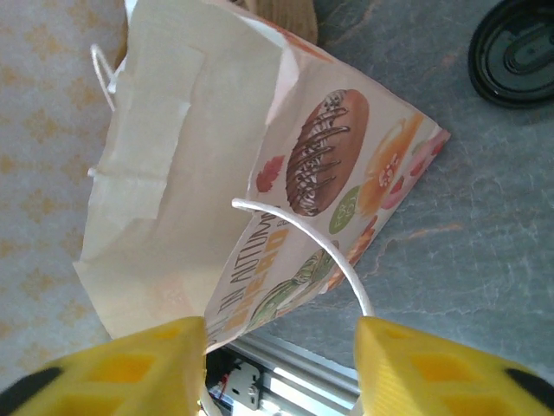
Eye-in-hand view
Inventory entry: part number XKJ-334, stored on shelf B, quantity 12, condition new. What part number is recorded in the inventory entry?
The recorded part number is XKJ-334.
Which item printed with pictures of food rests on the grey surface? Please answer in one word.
Bag
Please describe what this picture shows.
A paper bag printed with food illustrations lies open on a grey, stone-like surface in front of a pair of yellow gripper fingers, with a round black lid nearby.
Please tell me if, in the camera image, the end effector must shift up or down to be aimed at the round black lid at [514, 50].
The answer is up.
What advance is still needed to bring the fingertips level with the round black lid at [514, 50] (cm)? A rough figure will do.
24cm forward.
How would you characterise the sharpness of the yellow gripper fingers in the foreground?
Blurry and out of focus
